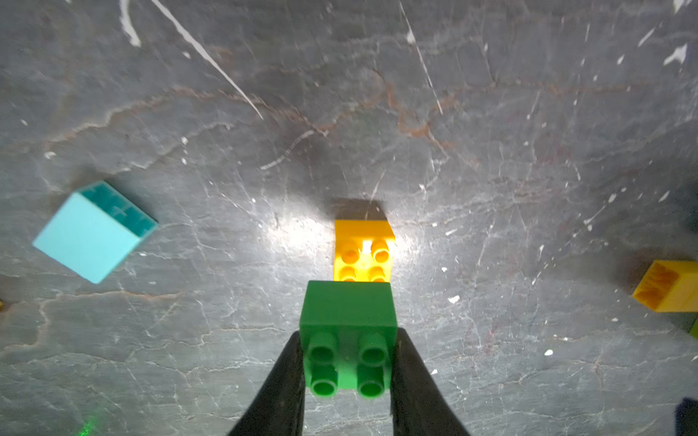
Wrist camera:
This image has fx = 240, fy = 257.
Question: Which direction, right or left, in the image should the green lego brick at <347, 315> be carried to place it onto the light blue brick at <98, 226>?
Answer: left

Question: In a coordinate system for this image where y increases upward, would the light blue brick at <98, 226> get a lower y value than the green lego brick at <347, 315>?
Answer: no

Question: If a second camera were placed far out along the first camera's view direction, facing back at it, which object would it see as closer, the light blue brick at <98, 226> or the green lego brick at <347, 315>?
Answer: the light blue brick

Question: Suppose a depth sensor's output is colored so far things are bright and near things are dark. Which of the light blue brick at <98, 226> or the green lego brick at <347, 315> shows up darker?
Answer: the green lego brick

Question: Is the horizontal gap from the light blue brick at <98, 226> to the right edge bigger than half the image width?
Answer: yes

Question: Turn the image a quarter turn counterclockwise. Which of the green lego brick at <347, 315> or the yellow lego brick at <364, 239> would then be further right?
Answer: the green lego brick

